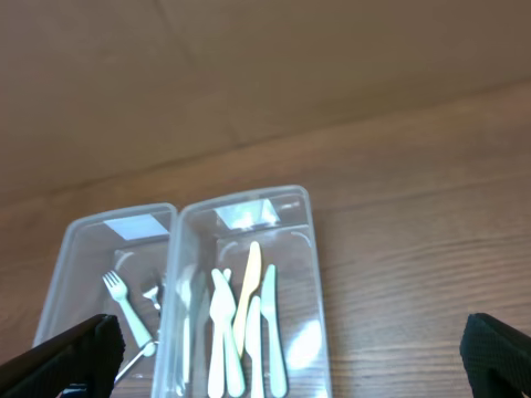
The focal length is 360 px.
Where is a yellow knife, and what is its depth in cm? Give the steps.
Position in the image: (252, 274)
Edge pixels: (236, 345), (259, 246)
Span in the image = √((259 - 236)² + (345 - 246)²) = 102 px
Real span ≈ 14.3 cm
Distance from the camera = focal length × real span / span in the image = 360 × 14.3 / 102 = 50.5 cm
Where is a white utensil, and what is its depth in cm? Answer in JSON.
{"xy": [117, 287], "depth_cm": 57.6}
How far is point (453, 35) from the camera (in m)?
0.501
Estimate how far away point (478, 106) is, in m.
0.581
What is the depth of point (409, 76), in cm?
56.1
